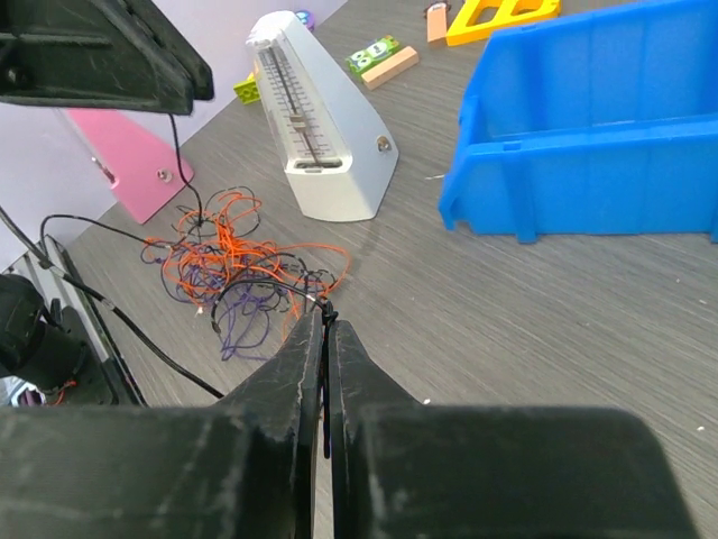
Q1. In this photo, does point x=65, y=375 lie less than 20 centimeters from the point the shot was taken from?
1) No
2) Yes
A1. 1) No

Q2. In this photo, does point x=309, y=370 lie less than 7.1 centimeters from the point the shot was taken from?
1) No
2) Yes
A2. 1) No

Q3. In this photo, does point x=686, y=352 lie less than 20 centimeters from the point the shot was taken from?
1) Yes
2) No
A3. 2) No

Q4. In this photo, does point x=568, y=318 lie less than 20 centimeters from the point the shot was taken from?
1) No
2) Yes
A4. 1) No

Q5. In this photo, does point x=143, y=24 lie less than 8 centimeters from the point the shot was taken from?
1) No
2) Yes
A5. 1) No

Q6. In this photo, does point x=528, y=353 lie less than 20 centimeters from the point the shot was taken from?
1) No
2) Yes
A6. 1) No

